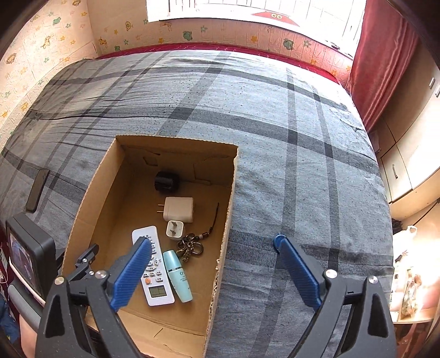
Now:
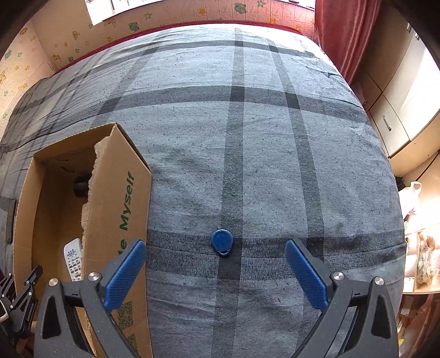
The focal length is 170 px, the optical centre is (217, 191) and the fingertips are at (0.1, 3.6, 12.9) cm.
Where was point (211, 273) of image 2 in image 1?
[271, 264]
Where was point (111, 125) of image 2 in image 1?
[234, 146]
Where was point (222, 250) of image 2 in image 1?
[280, 249]
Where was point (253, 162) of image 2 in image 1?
[302, 193]
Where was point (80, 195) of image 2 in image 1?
[158, 188]
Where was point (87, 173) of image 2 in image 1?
[172, 171]
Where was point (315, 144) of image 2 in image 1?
[340, 187]
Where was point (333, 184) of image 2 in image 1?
[348, 216]
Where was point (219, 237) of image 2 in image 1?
[279, 240]
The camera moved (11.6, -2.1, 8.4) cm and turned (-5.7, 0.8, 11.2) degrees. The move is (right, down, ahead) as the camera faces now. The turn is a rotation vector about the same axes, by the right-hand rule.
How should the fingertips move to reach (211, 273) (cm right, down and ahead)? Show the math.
Same point in image 1: (271, 264)
Lens distortion: too large to triangulate
Estimated depth ≈ 18.9 cm
Right of the camera ≈ -0.7 cm
Down from the camera ≈ 10.0 cm
From the fingertips = (right, down, depth) − fingertips = (-0.7, 10.0, 18.9) − (0.1, 3.6, 12.9) = (-0.8, 6.4, 6.0) cm
Would the fingertips close on that exact spot? no
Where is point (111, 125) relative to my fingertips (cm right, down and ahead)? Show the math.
Same point in image 1: (234, 146)
Lens distortion: too large to triangulate
Estimated depth ≈ 14.2 cm
Right of the camera ≈ -11.0 cm
Down from the camera ≈ -6.8 cm
From the fingertips = (right, down, depth) − fingertips = (-11.0, -6.8, 14.2) − (0.1, 3.6, 12.9) = (-11.1, -10.4, 1.3) cm
Would the fingertips close on that exact spot? no
